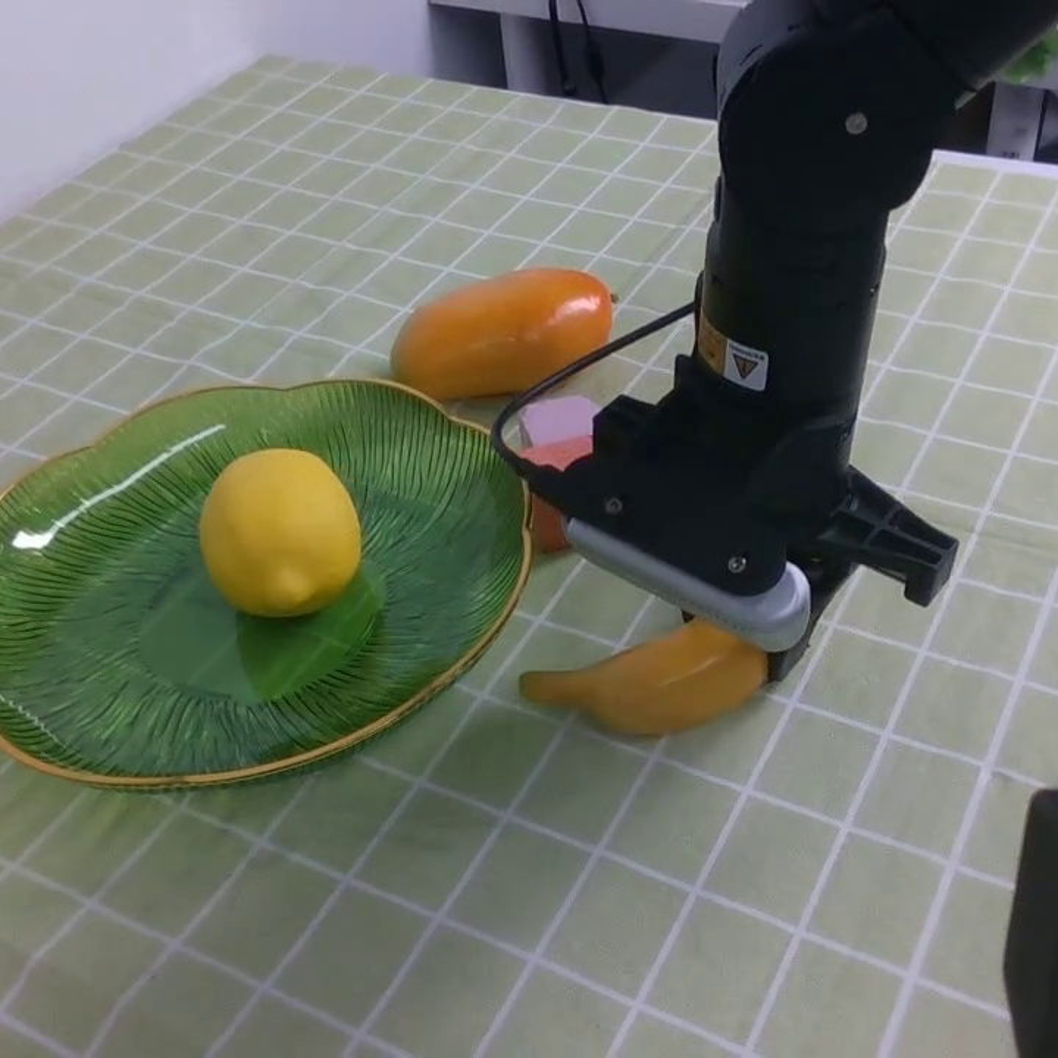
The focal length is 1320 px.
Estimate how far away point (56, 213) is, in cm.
87.7
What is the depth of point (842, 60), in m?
0.352
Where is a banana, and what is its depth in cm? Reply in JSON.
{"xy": [676, 681], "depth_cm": 49.8}
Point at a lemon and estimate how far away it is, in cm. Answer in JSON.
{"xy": [276, 526], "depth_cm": 53.7}
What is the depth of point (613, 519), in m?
0.441
